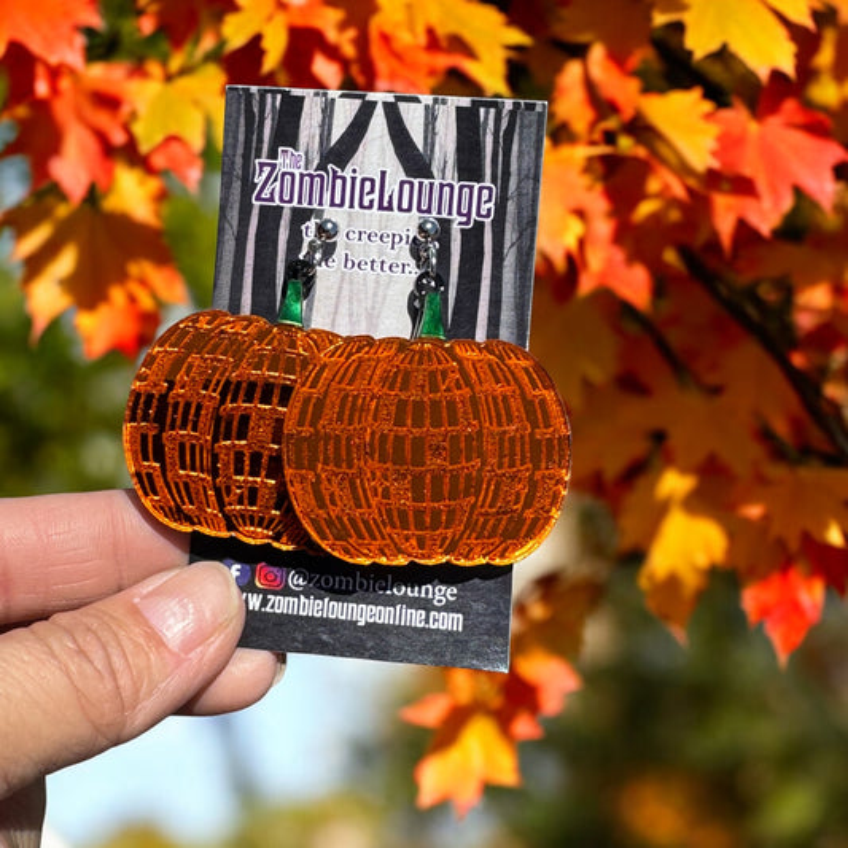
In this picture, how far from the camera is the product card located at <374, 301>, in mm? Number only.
301

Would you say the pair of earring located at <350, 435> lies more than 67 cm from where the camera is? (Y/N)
N

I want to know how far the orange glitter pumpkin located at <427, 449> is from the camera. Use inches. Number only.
11.1

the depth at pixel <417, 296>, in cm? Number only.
29.9

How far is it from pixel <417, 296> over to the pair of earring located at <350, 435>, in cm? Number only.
3.0

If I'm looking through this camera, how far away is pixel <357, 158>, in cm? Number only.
30.4

